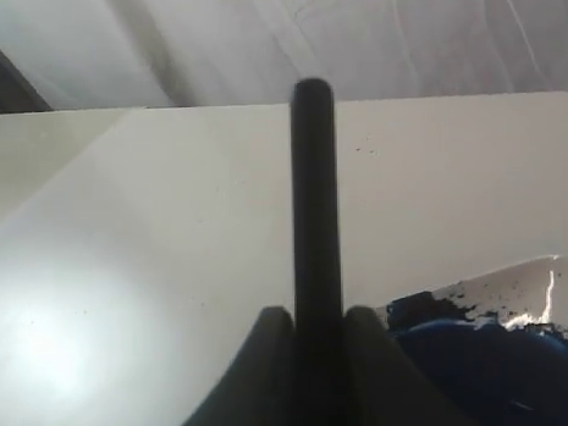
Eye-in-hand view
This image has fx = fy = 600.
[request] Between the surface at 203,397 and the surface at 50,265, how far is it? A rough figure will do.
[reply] approx. 42 centimetres
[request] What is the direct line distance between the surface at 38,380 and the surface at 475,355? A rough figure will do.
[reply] approx. 42 centimetres
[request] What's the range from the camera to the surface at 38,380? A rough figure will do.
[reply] approx. 57 centimetres
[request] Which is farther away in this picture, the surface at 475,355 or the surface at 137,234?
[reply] the surface at 137,234
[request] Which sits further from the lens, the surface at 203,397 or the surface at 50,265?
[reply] the surface at 50,265
